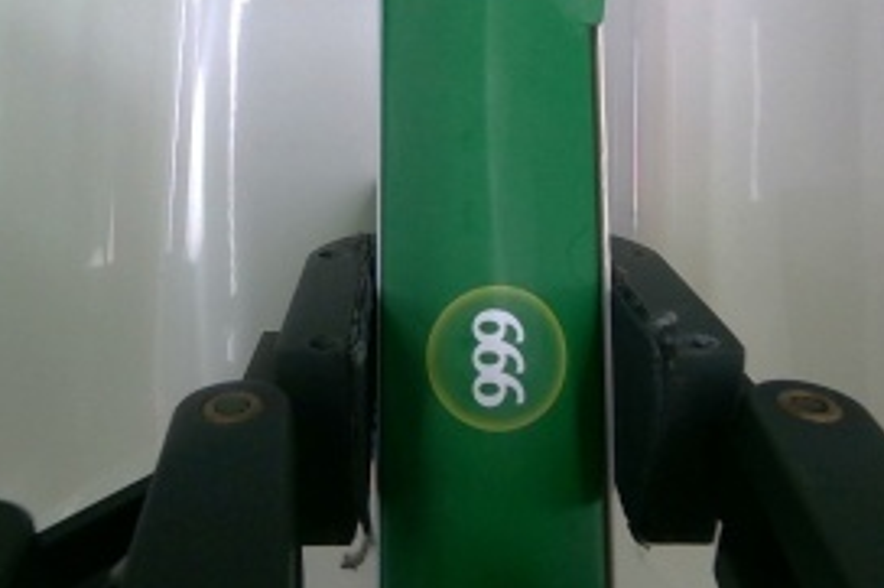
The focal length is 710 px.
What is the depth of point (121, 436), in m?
0.217
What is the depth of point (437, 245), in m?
0.084
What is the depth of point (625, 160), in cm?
22.9
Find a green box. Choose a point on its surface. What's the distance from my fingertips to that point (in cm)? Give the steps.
Where the fingertips would meet: at (477, 297), depth ≈ 11.2 cm
Green box: at (492, 209), depth ≈ 8.3 cm
Forward = object depth - fingertip depth = 8.3 - 11.2 = -2.9 cm
Right of the fingertips ≈ 0.0 cm
Down from the fingertips ≈ -1.2 cm
Straight-line distance = √(forward² + right² + down²) = √((-2.9)² + 0.0² + (-1.2)²) = 3.1 cm
